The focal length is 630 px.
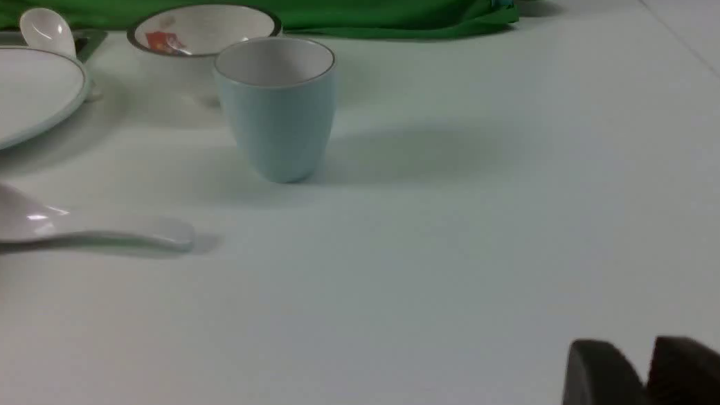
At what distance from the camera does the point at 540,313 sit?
1.010 feet

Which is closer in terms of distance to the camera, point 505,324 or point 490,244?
point 505,324

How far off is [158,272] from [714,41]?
1.794 feet

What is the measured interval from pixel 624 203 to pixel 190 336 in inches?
10.42

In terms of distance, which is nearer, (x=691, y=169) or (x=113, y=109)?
(x=691, y=169)

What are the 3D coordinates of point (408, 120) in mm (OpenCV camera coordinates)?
(36, -61, 472)

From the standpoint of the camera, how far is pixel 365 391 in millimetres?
274

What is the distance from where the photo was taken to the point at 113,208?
388mm

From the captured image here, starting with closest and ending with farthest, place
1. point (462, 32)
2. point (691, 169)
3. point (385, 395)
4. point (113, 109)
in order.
point (385, 395), point (691, 169), point (113, 109), point (462, 32)

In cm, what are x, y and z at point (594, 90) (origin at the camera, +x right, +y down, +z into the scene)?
(19.4, -9.3, 51.1)

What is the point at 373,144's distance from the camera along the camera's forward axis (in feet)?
1.463

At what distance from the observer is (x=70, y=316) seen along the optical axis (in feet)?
1.036

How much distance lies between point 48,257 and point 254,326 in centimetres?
12.8

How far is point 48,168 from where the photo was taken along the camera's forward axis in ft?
1.391

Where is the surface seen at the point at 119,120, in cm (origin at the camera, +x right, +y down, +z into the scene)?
(-17.5, -6.0, 47.6)

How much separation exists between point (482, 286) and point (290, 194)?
0.139 meters

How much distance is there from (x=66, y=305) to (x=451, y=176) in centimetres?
23.4

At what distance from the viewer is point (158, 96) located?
1.664ft

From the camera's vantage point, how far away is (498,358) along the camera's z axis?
28.6 cm

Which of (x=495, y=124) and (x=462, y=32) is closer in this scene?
(x=495, y=124)

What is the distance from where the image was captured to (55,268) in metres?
0.344

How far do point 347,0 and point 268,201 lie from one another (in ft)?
0.959

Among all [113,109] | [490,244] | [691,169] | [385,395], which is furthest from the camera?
[113,109]
